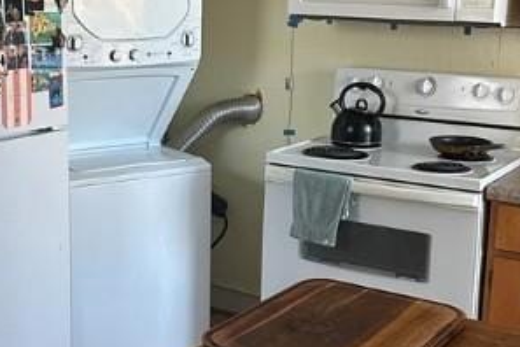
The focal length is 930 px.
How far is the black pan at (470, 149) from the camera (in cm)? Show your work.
Edges: (429, 143), (503, 146)
Actual size ≈ 26.4 cm
Apparent size = √((503 - 429)² + (146 - 143)²) = 74 px
Depth = focal length × actual size / apparent size = 930 × 26.4 / 74 = 331.8 cm
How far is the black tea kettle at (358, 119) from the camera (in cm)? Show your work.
Edges: (358, 80), (358, 149)
Actual size ≈ 26.3 cm
Apparent size = 149 - 80 = 69 px
Depth = focal length × actual size / apparent size = 930 × 26.3 / 69 = 354.5 cm
